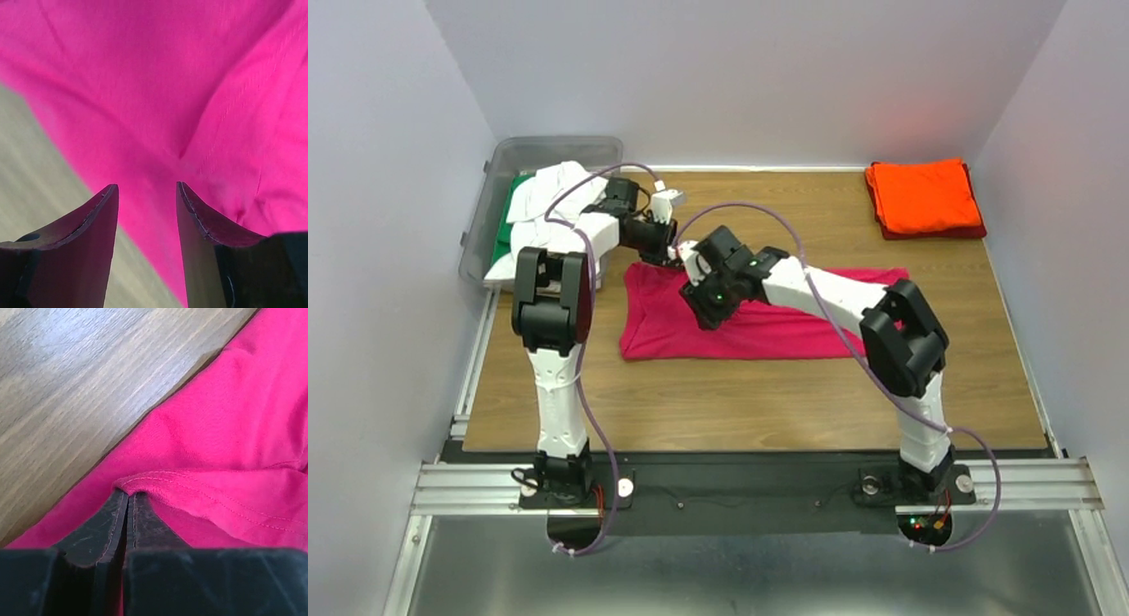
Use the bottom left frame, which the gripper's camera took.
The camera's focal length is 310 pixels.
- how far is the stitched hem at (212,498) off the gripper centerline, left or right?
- Right 50 mm
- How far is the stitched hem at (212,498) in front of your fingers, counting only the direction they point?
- 22 mm
